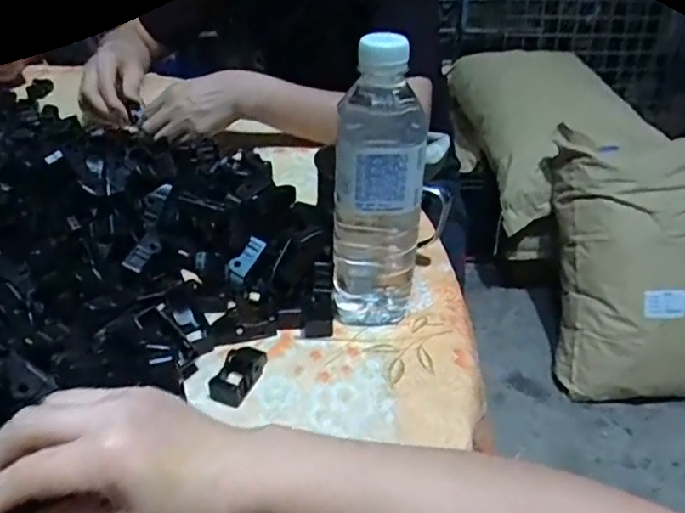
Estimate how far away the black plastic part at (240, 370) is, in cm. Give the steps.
Opposite edges: (255, 348), (218, 402)
Actual size ≈ 4.5 cm
Size in pixels = √((255 - 218)² + (402 - 348)²) = 65 px
Focal length ≈ 600 px
Distance from the camera = focal length × actual size / size in pixels = 600 × 4.5 / 65 = 41.5 cm
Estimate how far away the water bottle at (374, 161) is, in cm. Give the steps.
Opposite edges: (389, 31), (369, 326)
Actual size ≈ 21.0 cm
Size in pixels = √((389 - 369)² + (326 - 31)²) = 296 px
Distance from the camera = focal length × actual size / size in pixels = 600 × 21.0 / 296 = 42.6 cm
